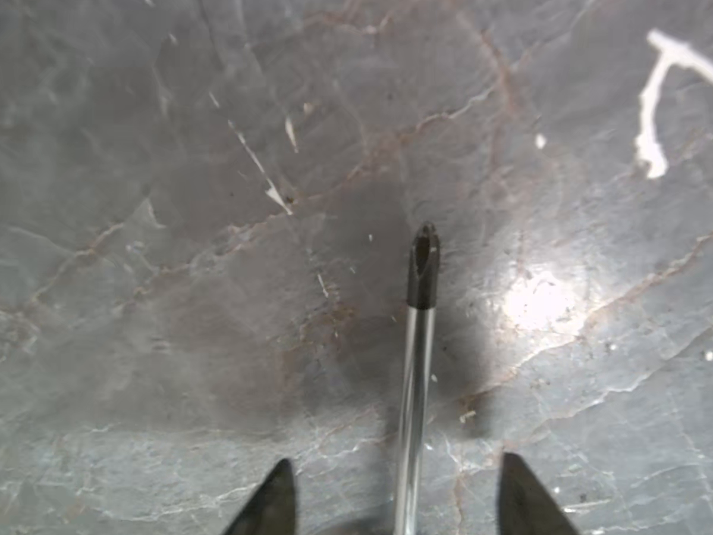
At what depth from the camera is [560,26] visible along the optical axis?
0.07 meters

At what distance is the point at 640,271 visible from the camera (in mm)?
82

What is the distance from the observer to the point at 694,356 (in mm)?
88

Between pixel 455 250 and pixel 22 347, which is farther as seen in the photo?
pixel 22 347

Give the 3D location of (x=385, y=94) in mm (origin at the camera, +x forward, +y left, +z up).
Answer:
(73, -6, 30)

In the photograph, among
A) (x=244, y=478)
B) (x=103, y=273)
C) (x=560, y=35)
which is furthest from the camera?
(x=244, y=478)

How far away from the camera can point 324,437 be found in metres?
0.11

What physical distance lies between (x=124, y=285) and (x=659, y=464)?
0.14 m

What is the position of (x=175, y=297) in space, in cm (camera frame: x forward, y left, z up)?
(9.5, 4.0, -0.6)

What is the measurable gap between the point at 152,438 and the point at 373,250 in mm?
78

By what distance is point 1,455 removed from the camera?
119 mm

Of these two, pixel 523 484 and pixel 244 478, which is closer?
pixel 523 484

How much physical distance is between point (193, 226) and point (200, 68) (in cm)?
2.9

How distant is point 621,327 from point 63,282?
12.7 cm

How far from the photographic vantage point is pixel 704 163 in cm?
7.2

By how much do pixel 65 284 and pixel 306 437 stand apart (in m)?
0.07

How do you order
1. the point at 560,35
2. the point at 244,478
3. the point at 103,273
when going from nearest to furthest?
the point at 560,35, the point at 103,273, the point at 244,478

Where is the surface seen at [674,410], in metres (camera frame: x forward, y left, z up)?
(0.095, -0.082, -0.034)

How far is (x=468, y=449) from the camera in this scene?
0.346 feet

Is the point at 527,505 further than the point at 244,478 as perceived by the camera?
No

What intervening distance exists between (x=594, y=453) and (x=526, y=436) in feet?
0.07

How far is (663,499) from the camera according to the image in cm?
10.7

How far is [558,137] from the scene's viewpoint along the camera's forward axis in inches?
2.87
